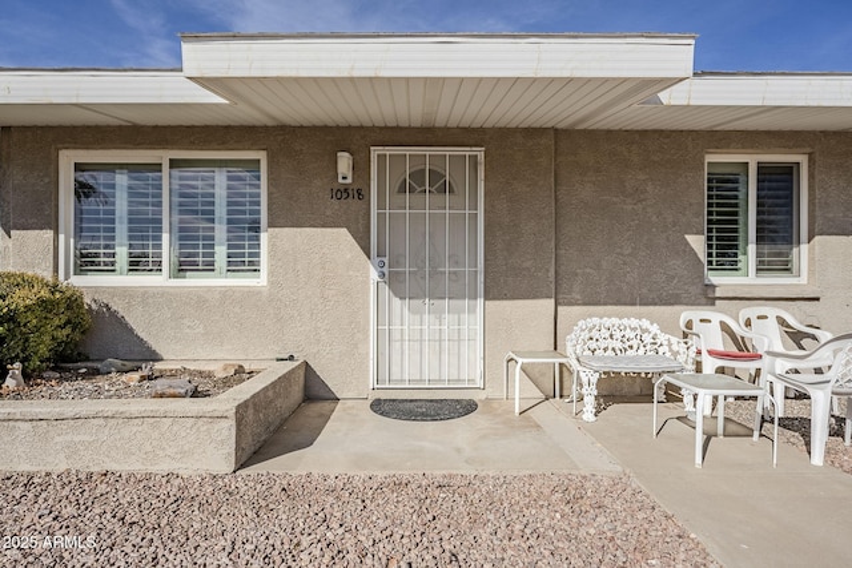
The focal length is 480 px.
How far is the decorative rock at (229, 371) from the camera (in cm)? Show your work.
Edges: (213, 373), (244, 367)
True size ≈ 33.6 cm
Size in pixels = √((244 - 213)² + (373 - 367)²) = 32 px
Depth = focal length × true size / size in pixels = 480 × 33.6 / 32 = 504.0 cm
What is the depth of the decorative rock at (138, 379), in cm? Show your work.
Edges: (123, 379), (149, 376)
True size ≈ 26.0 cm
Size in pixels = √((149 - 123)² + (379 - 376)²) = 26 px
Depth = focal length × true size / size in pixels = 480 × 26.0 / 26 = 480.0 cm
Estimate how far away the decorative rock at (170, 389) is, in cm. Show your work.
Edges: (150, 388), (196, 388)
True size ≈ 40.7 cm
Size in pixels = 196 - 150 = 46 px
Depth = focal length × true size / size in pixels = 480 × 40.7 / 46 = 424.7 cm
